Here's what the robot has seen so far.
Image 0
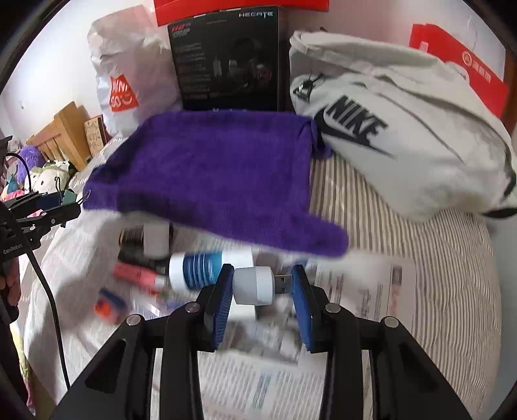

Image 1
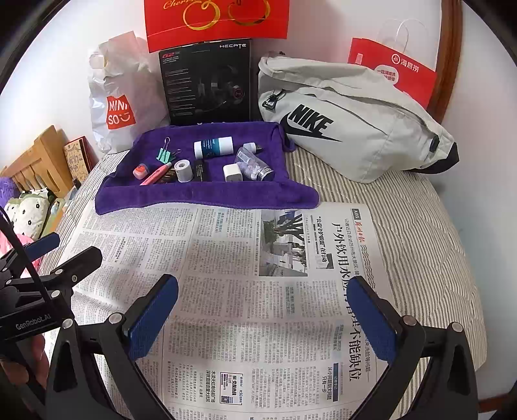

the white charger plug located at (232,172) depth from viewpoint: 30.9 cm
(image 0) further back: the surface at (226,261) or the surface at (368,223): the surface at (368,223)
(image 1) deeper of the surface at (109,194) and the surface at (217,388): the surface at (109,194)
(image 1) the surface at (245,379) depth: 15.5 cm
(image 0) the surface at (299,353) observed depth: 14.0 cm
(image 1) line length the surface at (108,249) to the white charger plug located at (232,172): 24.2 cm
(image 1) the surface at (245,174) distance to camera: 32.8 cm
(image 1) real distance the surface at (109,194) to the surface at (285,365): 37.8 cm
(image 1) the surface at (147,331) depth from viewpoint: 6.7 cm
